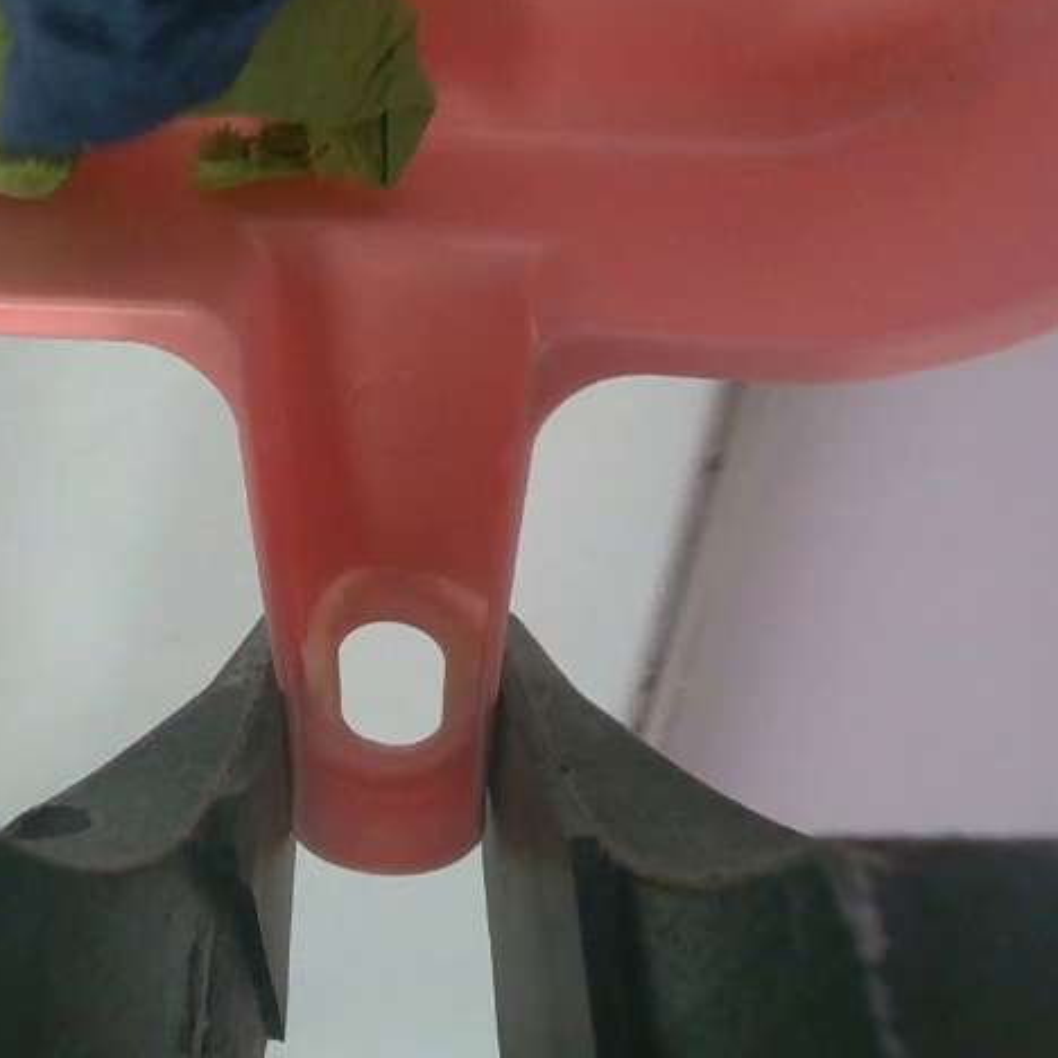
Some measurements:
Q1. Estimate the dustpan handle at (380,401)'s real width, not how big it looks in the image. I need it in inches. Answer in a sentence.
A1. I'd put it at 1.1 inches.

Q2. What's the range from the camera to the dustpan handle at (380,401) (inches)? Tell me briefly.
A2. Maybe 3.8 inches.

